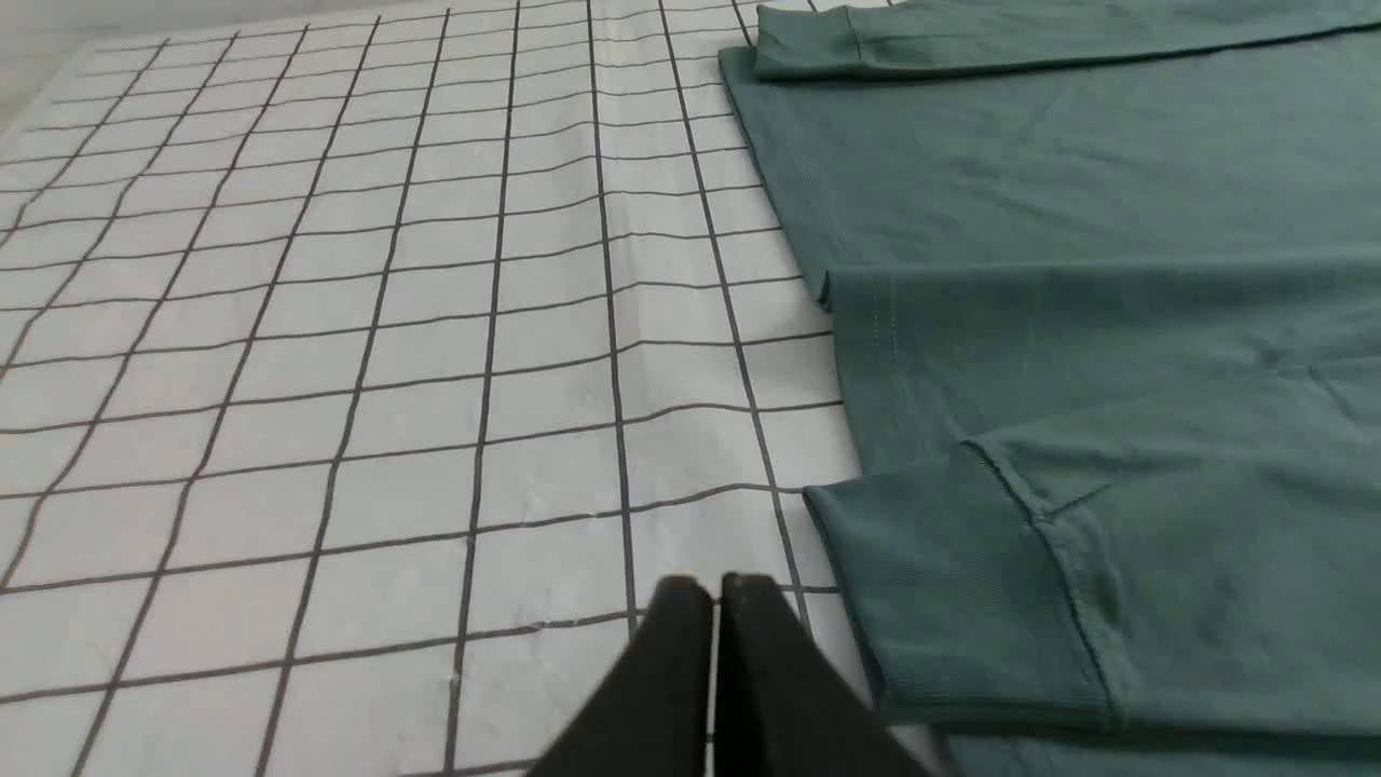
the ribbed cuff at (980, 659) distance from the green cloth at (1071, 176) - 10 inches
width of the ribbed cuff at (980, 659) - 2 inches
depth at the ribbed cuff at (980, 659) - 10 inches
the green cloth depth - 17 inches
